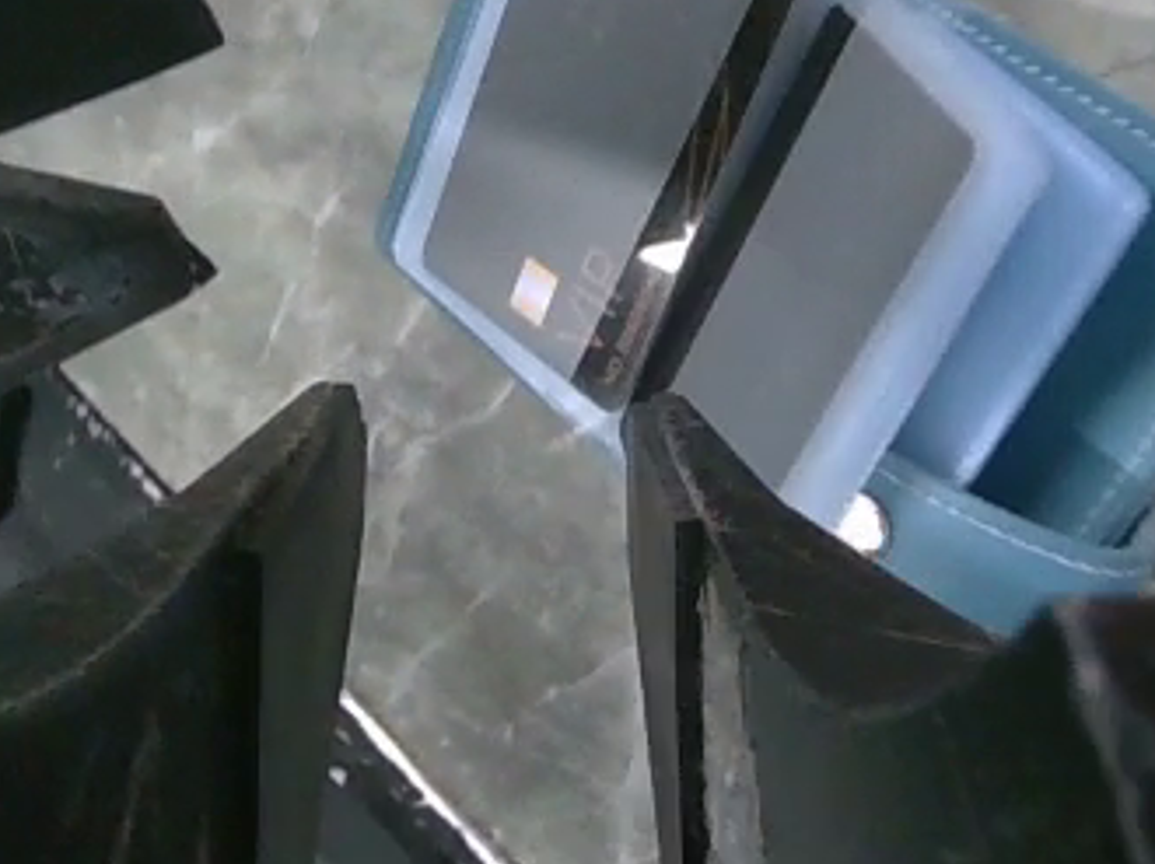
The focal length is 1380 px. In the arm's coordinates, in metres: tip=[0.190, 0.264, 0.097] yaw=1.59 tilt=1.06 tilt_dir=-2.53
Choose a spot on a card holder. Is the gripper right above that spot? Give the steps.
Card holder: pixel (1055, 519)
Where the gripper would land: (824, 347)
Gap right in the picture ≈ 0.032 m
Gap up in the picture ≈ -0.020 m
Picture right, in the arm's axes = (cos(yaw), sin(yaw)) = (cos(1.59), sin(1.59)) = (-0.019, 1.000)
Picture up, in the arm's axes = (-sin(yaw), cos(yaw)) = (-1.000, -0.019)
Move = gap right · picture right + gap up · picture up = 0.032 · (-0.019, 1.000) + (-0.020) · (-1.000, -0.019) = (0.019, 0.032) m
Goal = tip + move = (0.190, 0.264) + (0.019, 0.032) = (0.209, 0.296) m
Distance to move = √(0.019² + 0.032²) = 0.037 m
Lined up (within 0.02 m)? 0.037 ≥ 0.02, so no
